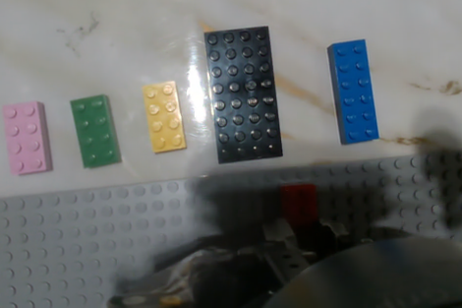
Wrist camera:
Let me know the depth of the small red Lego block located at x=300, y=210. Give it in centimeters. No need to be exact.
21 centimeters

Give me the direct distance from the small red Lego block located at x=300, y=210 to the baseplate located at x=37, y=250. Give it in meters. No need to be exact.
0.13 meters

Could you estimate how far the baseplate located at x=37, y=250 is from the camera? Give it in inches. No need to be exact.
8 inches

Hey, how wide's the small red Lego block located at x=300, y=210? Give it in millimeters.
16 millimeters

